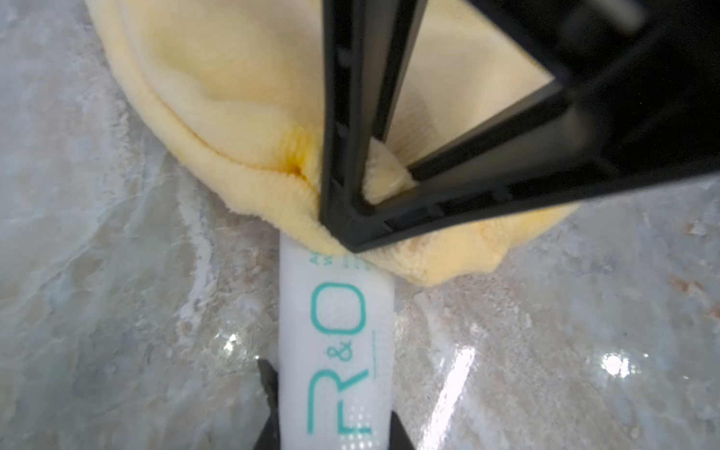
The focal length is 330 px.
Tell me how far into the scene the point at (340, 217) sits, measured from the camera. 89mm
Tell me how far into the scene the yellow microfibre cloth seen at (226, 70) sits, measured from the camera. 102mm
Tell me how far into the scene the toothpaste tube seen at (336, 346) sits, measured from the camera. 86mm
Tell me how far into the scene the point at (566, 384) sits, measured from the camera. 122mm
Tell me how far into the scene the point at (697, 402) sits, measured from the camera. 131mm
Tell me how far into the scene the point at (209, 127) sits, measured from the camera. 94mm
